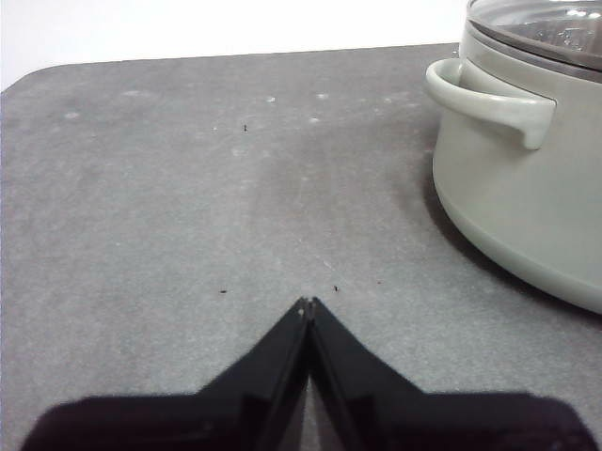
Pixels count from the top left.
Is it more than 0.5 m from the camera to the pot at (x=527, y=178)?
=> no
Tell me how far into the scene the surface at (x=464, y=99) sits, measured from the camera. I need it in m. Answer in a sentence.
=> From the lens, the surface at (x=464, y=99) is about 0.204 m away.
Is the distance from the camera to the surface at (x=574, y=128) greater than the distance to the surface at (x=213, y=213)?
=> no
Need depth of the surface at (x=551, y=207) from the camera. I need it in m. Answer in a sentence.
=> From the lens, the surface at (x=551, y=207) is about 0.214 m away.
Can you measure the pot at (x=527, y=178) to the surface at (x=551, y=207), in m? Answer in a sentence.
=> Taking depth into account, the pot at (x=527, y=178) and the surface at (x=551, y=207) are 0.018 m apart.
